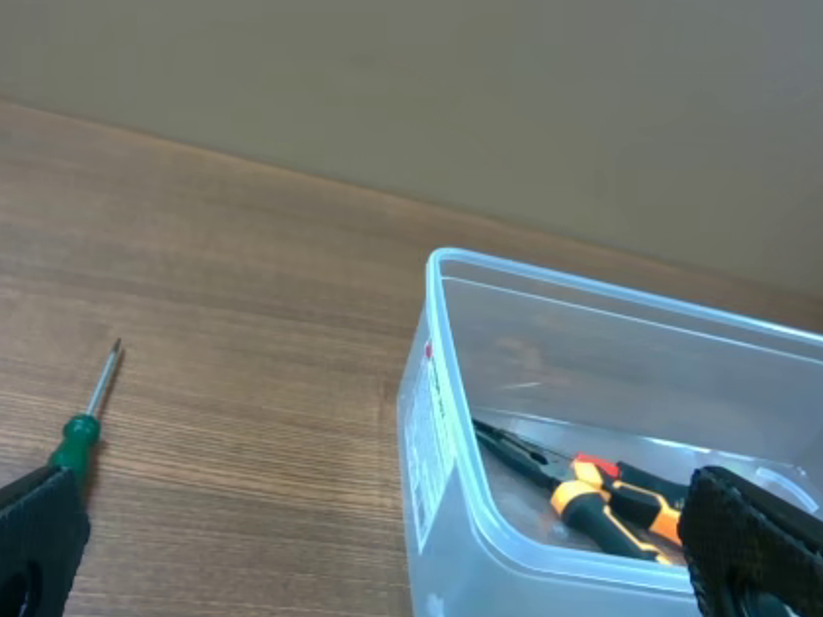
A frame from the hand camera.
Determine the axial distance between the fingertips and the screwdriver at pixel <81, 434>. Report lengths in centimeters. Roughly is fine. 15 centimeters
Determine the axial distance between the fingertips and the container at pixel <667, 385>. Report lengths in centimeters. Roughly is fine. 25 centimeters
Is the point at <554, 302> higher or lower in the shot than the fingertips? higher
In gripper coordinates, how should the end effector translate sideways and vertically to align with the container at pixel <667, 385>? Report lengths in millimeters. right by 171 millimeters, then down by 160 millimeters
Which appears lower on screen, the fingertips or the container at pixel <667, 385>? the fingertips
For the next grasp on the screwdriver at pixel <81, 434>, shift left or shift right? left
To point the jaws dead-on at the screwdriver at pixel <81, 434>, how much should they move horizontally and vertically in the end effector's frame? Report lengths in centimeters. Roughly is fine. left by 13 centimeters, then down by 11 centimeters
